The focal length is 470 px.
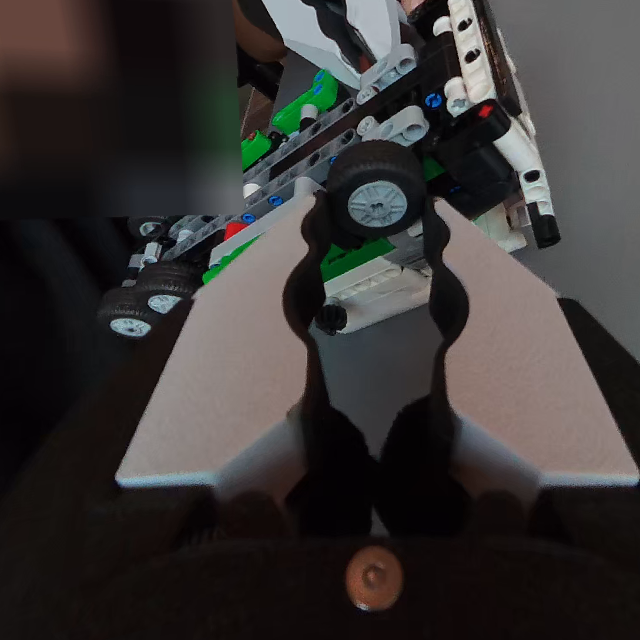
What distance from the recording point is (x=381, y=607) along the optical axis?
0.174 ft

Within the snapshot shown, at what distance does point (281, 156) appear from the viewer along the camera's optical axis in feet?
0.604

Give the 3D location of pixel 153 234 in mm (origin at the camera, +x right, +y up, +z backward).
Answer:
(-81, 46, -247)

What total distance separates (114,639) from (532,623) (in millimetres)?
40

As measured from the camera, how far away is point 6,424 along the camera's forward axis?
1.010ft

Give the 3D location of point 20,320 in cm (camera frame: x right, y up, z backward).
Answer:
(-18.0, 0.6, -32.2)

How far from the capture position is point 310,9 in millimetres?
185

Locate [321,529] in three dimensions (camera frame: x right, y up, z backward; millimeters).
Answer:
(3, -81, -208)

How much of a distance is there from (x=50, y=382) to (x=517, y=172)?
12.24 inches

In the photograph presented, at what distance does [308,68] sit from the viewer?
0.398 meters

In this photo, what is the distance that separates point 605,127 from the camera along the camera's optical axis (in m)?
0.175

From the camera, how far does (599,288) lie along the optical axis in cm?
16.0

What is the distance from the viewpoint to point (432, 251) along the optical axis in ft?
0.409

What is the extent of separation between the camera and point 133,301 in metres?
0.230
